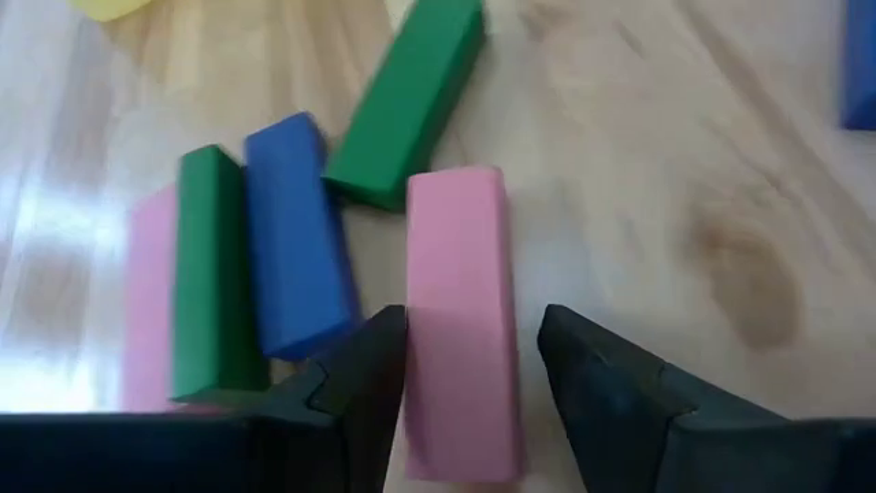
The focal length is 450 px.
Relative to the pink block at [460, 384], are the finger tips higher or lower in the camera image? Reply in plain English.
The finger tips are higher in the camera image.
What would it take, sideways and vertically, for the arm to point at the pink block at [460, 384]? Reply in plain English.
Needs 0.2 in left and 0.2 in down to point at the pink block at [460, 384].
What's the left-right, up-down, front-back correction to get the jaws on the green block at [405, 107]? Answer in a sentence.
Head 0.8 in left, 2.0 in up and 1.4 in forward.
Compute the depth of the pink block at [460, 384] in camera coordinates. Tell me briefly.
3.8 in.
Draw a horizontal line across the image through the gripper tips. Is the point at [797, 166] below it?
No.
